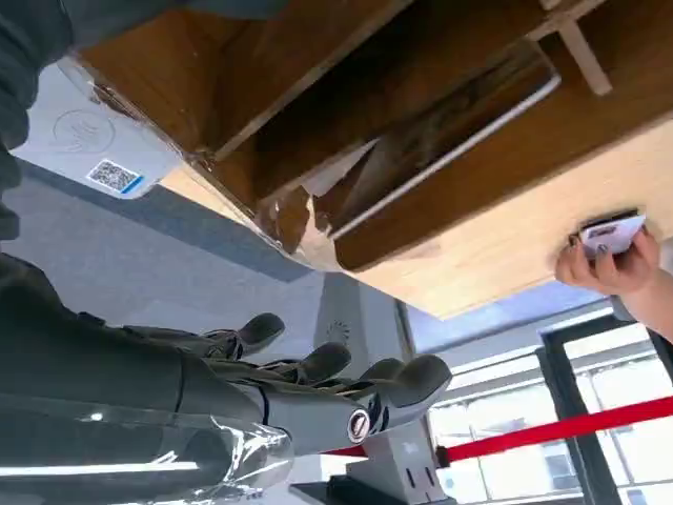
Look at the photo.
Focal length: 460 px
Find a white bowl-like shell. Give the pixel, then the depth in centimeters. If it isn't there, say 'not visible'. not visible
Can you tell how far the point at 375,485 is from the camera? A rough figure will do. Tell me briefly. Maybe 115 cm.
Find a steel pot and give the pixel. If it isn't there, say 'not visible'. not visible
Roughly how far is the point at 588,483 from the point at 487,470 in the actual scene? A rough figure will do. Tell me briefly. 79 cm
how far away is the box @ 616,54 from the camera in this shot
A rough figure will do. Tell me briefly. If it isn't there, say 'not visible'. Close to 12 cm.
